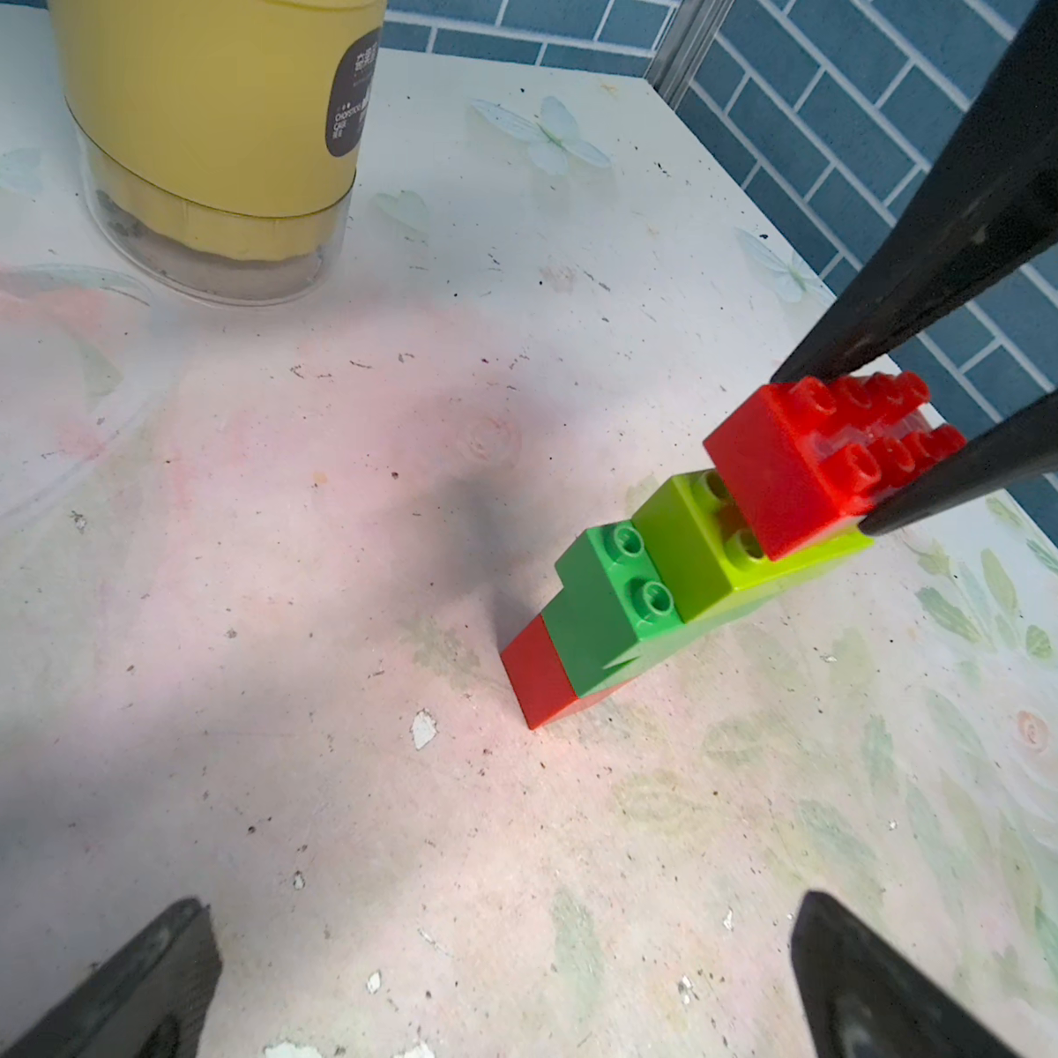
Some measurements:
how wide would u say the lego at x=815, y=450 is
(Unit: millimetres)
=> Around 28 mm
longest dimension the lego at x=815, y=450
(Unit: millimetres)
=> Around 46 mm
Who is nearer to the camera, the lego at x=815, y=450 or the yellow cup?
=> The lego
